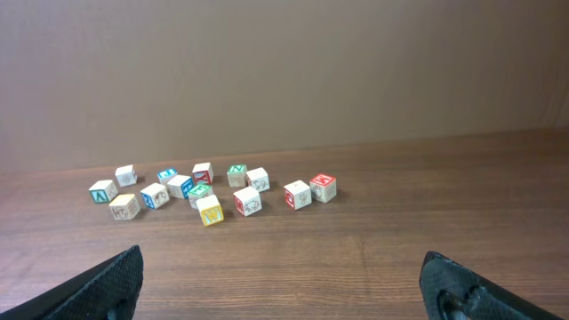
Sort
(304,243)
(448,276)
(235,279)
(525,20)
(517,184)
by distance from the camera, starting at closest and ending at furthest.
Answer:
(448,276), (235,279), (304,243), (517,184), (525,20)

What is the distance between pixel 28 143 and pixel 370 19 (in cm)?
79.8

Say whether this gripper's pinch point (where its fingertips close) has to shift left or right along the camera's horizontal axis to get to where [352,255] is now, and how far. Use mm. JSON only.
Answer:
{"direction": "right", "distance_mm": 84}

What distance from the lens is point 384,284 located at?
0.299 meters

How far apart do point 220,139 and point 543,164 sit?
59.3 cm

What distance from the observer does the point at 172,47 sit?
1.828 ft

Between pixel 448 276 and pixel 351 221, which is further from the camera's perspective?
pixel 351 221

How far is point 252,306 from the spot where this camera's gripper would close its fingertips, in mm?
231

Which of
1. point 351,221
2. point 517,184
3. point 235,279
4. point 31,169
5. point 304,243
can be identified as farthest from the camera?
point 31,169

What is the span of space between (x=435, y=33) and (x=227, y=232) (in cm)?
50.1

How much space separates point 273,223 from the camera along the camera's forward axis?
0.410 metres

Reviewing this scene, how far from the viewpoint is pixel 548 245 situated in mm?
319

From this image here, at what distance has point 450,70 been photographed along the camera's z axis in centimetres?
54.8

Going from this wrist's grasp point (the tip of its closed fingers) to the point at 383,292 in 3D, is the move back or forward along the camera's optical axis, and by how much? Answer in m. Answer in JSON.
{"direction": "forward", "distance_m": 0.195}

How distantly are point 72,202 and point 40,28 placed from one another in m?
0.342

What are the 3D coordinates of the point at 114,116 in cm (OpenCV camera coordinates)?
(-36.7, -9.3, 62.7)

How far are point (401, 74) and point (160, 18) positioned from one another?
470 mm

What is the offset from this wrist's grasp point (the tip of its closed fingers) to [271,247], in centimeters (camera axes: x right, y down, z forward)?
(-1.3, 7.7, 27.3)

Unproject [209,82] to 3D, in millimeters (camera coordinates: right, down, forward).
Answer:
(-147, -157, 584)

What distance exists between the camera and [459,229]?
14.05 inches

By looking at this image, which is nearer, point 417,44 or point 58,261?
point 58,261

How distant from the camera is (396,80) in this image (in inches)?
22.14

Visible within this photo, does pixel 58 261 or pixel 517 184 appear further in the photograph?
pixel 517 184

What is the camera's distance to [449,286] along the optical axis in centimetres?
7.9

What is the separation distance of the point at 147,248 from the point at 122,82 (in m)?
0.374

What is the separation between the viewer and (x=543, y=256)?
1.009 feet

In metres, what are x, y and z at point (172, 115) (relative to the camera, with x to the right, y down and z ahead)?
(-0.234, -0.095, 0.618)
